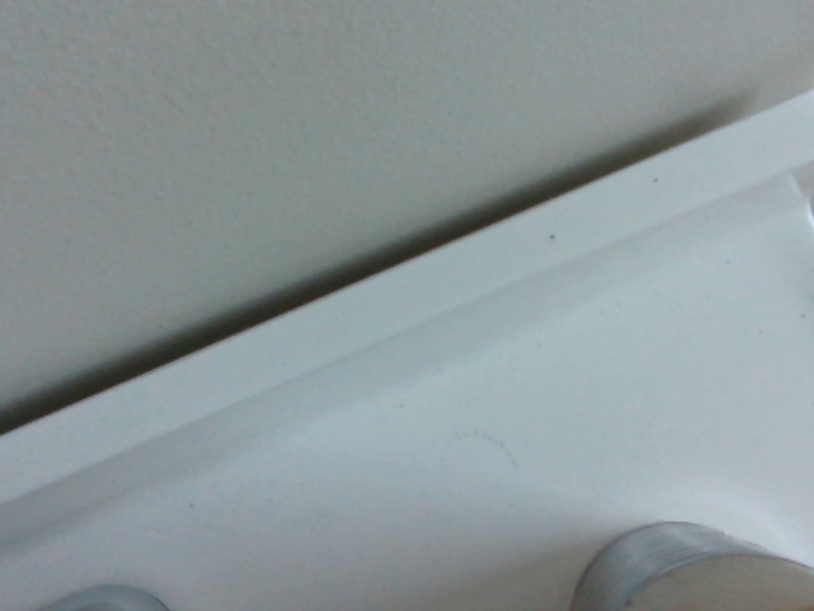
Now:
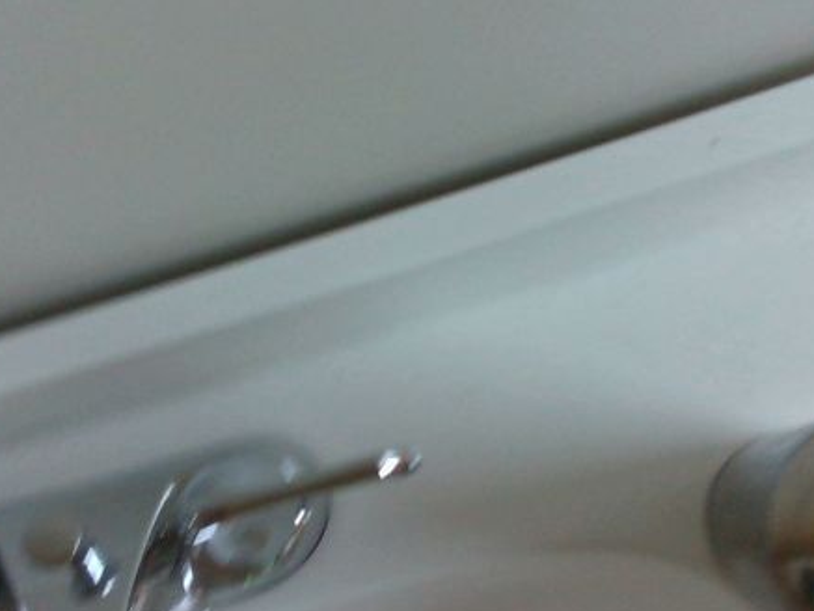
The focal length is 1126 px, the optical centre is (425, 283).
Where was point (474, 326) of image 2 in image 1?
[326, 442]
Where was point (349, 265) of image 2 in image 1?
[177, 402]
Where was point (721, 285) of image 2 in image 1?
[577, 374]
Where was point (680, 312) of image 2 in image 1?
[537, 405]
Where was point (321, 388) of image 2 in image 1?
[169, 525]
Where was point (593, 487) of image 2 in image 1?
[464, 600]
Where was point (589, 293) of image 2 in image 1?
[443, 395]
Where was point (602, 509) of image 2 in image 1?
out of view
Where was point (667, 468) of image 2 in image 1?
[539, 572]
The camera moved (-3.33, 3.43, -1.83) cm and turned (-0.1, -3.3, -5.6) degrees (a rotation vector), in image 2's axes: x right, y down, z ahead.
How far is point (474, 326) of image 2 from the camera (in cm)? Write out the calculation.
In image 1: (326, 442)
Lens distortion: small
Without the rotation = (326, 442) rotated by (0.1, 3.3, 5.6) degrees = (376, 432)
Disparity in y = 432 - 326 = 106 px
Pixels from centre = 432 - 283 = 149 px
Depth = (focal length * move down - pixels from centre * move ahead) / disparity = (1126 * 3.43 - 149 * (-1.83)) / 106 = (3862.18 - (-272.67)) / 106 = 4134.85 / 106 = 39.0 cm
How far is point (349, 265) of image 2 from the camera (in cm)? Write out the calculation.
In image 1: (177, 402)
Lens distortion: small
Without the rotation = (177, 402) rotated by (0.1, 3.3, 5.6) degrees = (234, 377)
Disparity in x = 234 - 349 = -115 px
Pixels from centre = 234 - 425 = -191 px
Depth = (focal length * move right - pixels from centre * move ahead) / disparity = (1126 * (-3.33) - (-191) * (-1.83)) / (-115) = (-3749.58 - 349.53) / (-115) = -4099.11 / (-115) = 35.6 cm
